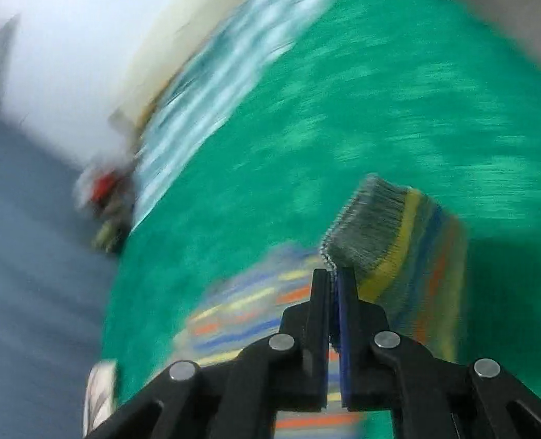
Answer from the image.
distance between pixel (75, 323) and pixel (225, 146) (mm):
1815
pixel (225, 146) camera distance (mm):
891
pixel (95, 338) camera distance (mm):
1883
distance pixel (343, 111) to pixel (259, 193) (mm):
210
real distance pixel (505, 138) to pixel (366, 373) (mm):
238
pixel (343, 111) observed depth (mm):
450
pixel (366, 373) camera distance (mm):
72
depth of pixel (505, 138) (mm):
204
